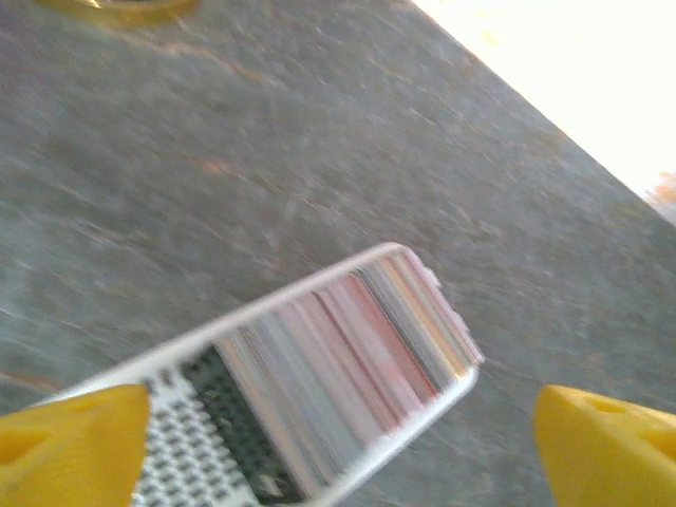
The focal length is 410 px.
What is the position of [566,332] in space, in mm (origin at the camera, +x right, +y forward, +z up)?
(203, 370, -74)

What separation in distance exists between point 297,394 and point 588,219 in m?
0.400

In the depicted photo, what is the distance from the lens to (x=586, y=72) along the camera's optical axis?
450 mm

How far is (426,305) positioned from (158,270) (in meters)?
0.167

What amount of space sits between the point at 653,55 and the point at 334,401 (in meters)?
0.467

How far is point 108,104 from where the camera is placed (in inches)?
11.27

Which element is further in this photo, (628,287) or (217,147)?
(628,287)

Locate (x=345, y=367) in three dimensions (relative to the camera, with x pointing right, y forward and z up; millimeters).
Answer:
(2, 217, -61)

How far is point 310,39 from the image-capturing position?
15.43 inches

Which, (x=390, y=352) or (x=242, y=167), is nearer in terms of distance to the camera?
(x=390, y=352)

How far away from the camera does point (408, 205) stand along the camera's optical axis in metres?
0.357

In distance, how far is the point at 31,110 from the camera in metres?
0.264

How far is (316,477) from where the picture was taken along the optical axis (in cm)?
19.0

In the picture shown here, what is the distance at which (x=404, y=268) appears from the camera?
0.842 feet

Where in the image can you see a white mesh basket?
(180, 474)

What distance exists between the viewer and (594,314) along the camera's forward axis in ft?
1.294

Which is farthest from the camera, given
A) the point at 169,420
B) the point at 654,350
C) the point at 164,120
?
the point at 654,350

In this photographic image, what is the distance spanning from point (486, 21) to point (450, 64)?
65 millimetres
